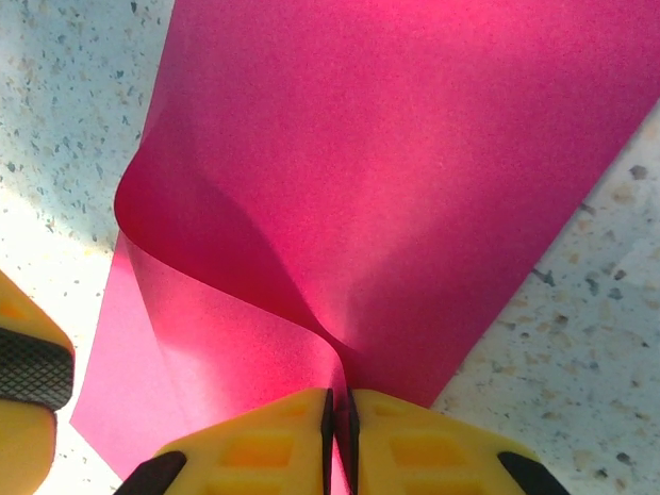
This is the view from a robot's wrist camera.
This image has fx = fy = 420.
[request] How far does the camera sit from the surface at (110, 125) (inches)?
[reply] around 4.5 in
[request] Work out how far the surface at (185, 70) is from the camera's viewpoint. Answer in inches.
[reply] around 4.0 in
[request] Give me the depth of the surface at (399, 231). Answer in inches.
[reply] around 3.4 in
[request] I need to know which is nearer the camera, the surface at (427, 114) or the surface at (68, 35).
[reply] the surface at (427, 114)
[request] For the log: distance between the surface at (307, 193) and the surface at (185, 70) (inches)?
[reply] around 1.7 in
[request] What's the depth of the surface at (307, 193) in this frame (inches)?
[reply] around 3.6 in
